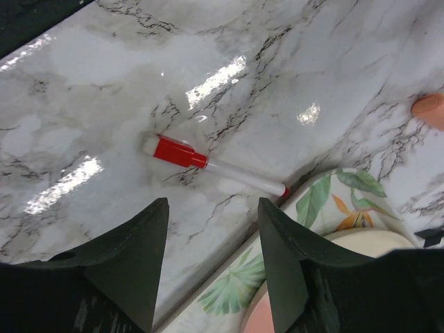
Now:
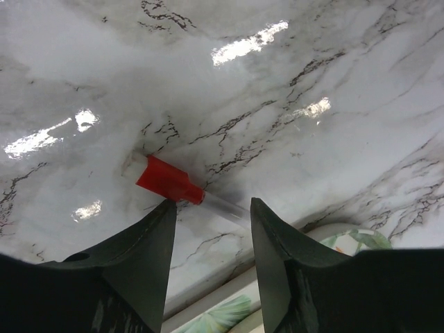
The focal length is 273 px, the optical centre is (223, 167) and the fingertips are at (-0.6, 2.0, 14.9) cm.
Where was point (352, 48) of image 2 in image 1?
[296, 23]
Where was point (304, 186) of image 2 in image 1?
[288, 141]
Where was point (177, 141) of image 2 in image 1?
[180, 118]
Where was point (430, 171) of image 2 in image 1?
[393, 113]
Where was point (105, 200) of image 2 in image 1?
[132, 176]
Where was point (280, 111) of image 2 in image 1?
[253, 81]
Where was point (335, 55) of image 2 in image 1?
[284, 30]
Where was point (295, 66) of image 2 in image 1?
[256, 44]
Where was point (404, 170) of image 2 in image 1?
[370, 115]
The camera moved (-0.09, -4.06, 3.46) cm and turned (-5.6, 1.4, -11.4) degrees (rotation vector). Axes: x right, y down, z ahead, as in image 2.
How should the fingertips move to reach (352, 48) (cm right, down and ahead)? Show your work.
In image 1: (296, 23)
Lens distortion: small
With the camera's turn undone = (296, 23) rotated by (5.6, -1.4, 11.4) degrees = (324, 6)
Shift in y = 6 - 48 = -42 px
Pixels from centre = 6 - 167 = -161 px
Depth = (focal length · move down - pixels from centre · move ahead) / shift = (273 · (-4.06) - (-161) · 3.46) / (-42) = (-1108.38 - (-557.06)) / (-42) = -551.32 / (-42) = 13.1 cm
Right of the camera = (x - centre x) · depth / focal length = (352 - 223) · 13.1 / 273 = 6.2 cm
Down from the camera = (y - centre y) · depth / focal length = (48 - 167) · 13.1 / 273 = -5.7 cm
From the fingertips = (right, down, depth) - fingertips = (6.2, -5.7, 13.1) - (-0.6, 2.0, 14.9) = (6.8, -7.7, -1.8) cm
Between the fingers? no
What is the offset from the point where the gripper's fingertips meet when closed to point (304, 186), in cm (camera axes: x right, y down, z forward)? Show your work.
In image 1: (288, 141)
Lens distortion: small
With the camera's turn undone = (288, 141) rotated by (5.6, -1.4, 11.4) degrees = (288, 127)
Shift in y = 127 - 186 = -59 px
Pixels from centre = 127 - 167 = -40 px
Depth = (focal length · move down - pixels from centre · move ahead) / shift = (273 · (-4.06) - (-40) · 3.46) / (-59) = (-1108.38 - (-138.4)) / (-59) = -969.98 / (-59) = 16.4 cm
Right of the camera = (x - centre x) · depth / focal length = (304 - 223) · 16.4 / 273 = 4.9 cm
Down from the camera = (y - centre y) · depth / focal length = (186 - 167) · 16.4 / 273 = 1.1 cm
From the fingertips = (right, down, depth) - fingertips = (4.9, 1.1, 16.4) - (-0.6, 2.0, 14.9) = (5.5, -0.9, 1.5) cm
Between the fingers? no
